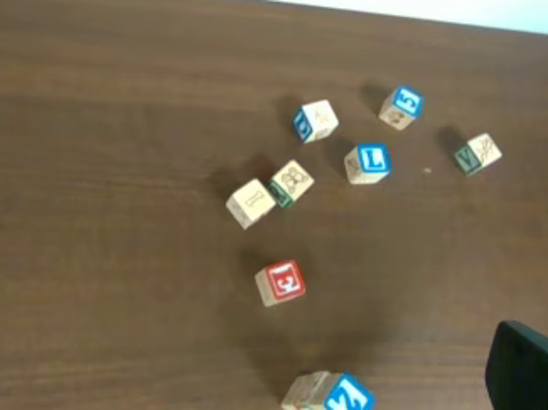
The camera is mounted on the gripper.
What side-to-side motion aligns the claw with the red-faced cube near (280, 284) in mm?
Answer:
right by 48 mm
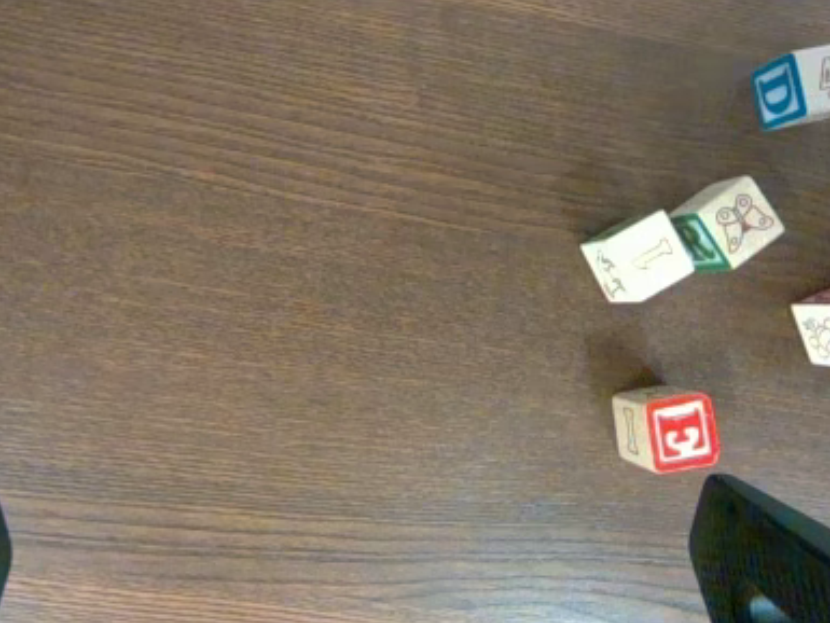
What side-to-side motion aligns the claw with the red-faced cube near (662, 417) in mm?
Answer:
right by 130 mm
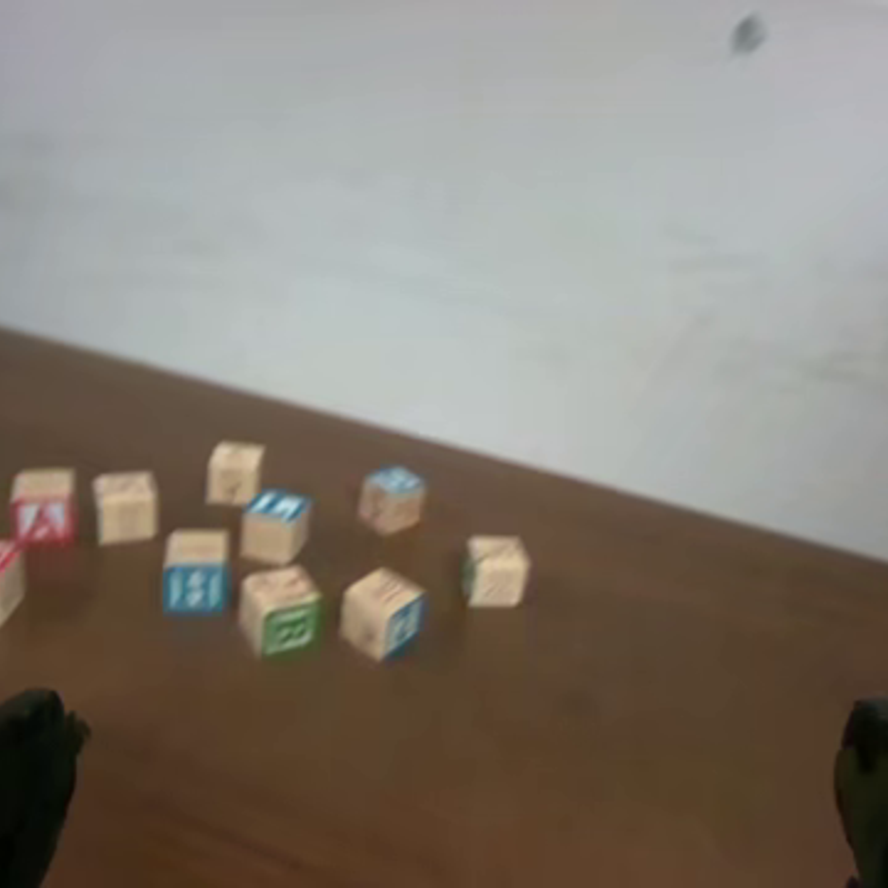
What side-to-side motion aligns the claw with the red-faced cube near (45, 484) in mm?
Answer:
left by 236 mm
